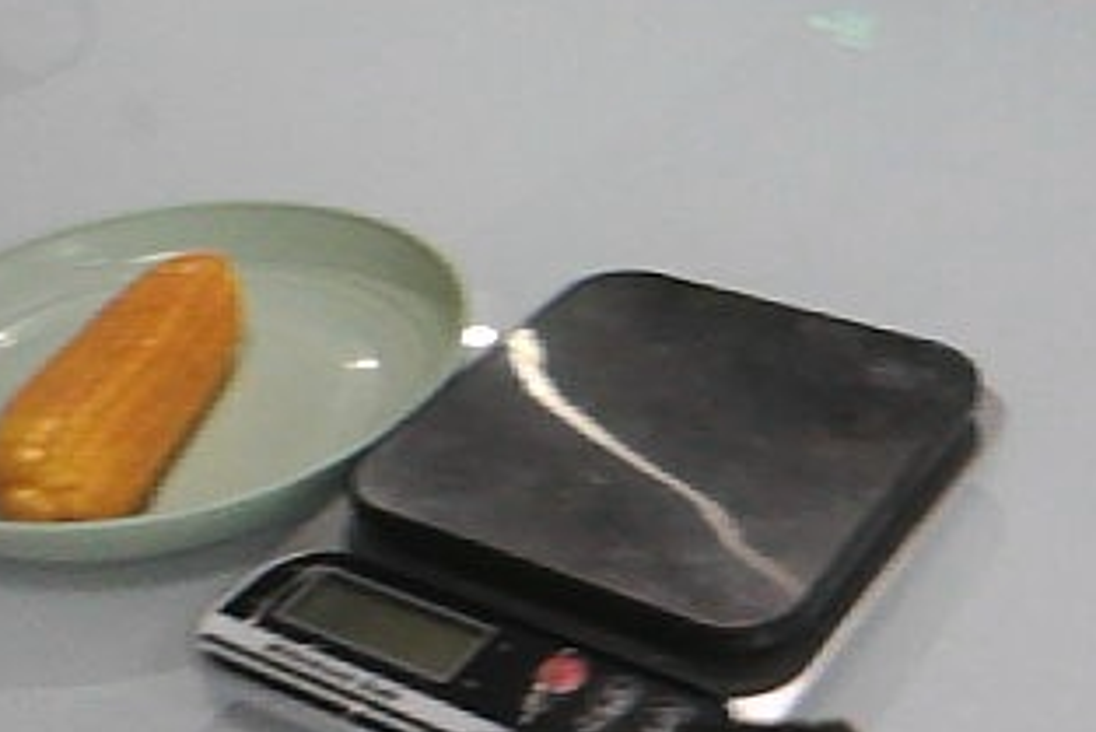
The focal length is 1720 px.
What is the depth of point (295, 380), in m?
0.563
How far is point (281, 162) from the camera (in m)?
0.731
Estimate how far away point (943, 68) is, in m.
0.781
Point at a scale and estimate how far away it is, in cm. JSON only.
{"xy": [625, 537], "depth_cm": 43.0}
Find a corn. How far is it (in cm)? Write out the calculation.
Location: (103, 415)
Edge pixels: (66, 343), (177, 454)
Span in pixels = √((177 − 66)² + (454 − 343)²) = 157 px
True span ≈ 4.6 cm
Depth = focal length × true span / span in pixels = 1720 × 4.6 / 157 = 50.4 cm
